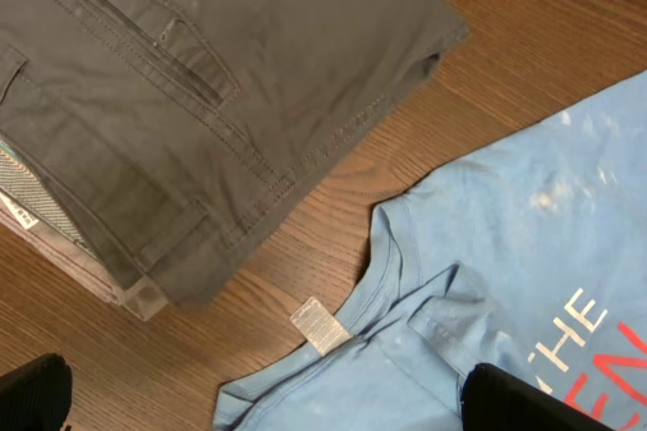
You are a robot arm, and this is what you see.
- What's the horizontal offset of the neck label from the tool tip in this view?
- 3.7 cm right to line up with the neck label.
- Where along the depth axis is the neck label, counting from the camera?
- Close to 32.0 cm.
